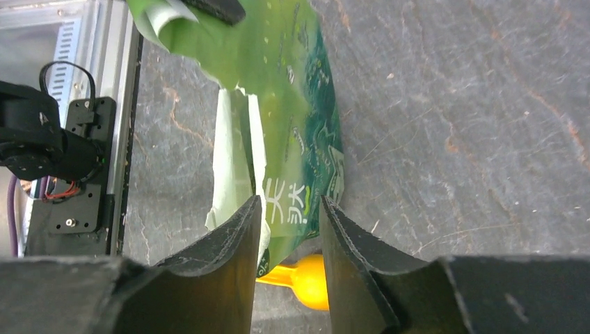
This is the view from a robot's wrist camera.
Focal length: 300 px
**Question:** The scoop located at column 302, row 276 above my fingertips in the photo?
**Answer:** no

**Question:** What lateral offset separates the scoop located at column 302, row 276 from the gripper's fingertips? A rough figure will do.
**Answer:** right by 1 centimetre

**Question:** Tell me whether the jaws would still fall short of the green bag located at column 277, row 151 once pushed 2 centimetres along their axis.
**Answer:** yes

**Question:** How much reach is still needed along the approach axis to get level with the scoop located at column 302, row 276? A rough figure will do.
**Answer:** approximately 4 centimetres

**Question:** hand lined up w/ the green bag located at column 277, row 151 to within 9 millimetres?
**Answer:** no

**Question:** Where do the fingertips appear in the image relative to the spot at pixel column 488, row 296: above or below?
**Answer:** above

